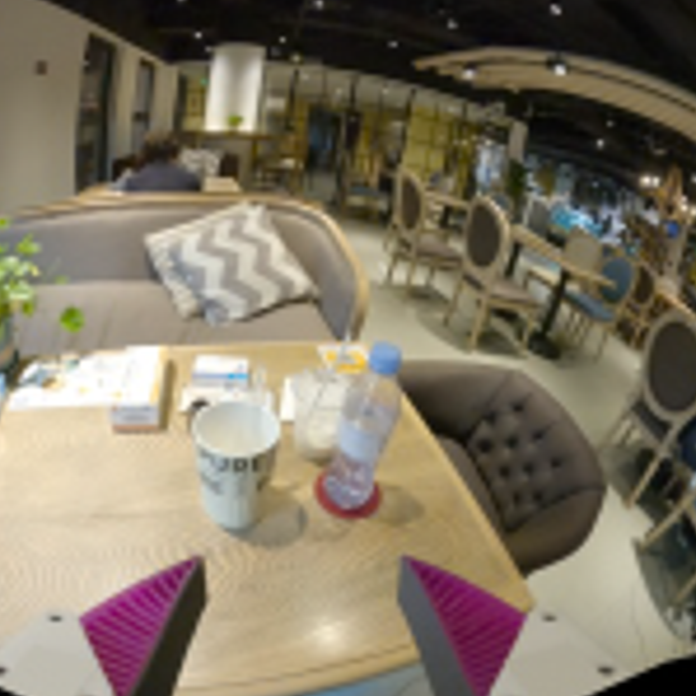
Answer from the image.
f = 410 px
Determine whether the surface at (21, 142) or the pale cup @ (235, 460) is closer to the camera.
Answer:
Going with the pale cup @ (235, 460).
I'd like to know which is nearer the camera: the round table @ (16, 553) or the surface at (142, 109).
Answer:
The nearer one is the round table @ (16, 553).
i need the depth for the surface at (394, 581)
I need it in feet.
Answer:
That's 1.3 ft.
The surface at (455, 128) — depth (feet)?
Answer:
20.3 ft.
